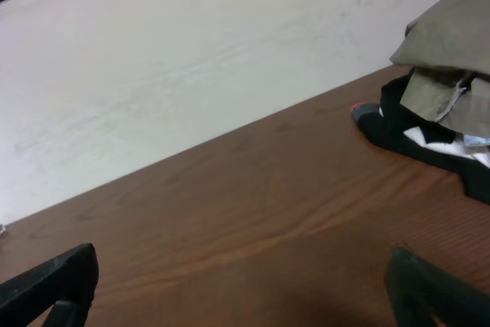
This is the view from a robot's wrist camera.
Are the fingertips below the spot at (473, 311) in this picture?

no

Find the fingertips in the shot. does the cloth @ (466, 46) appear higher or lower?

higher

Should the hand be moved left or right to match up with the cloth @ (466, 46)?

right

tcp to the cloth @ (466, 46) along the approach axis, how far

22.1cm

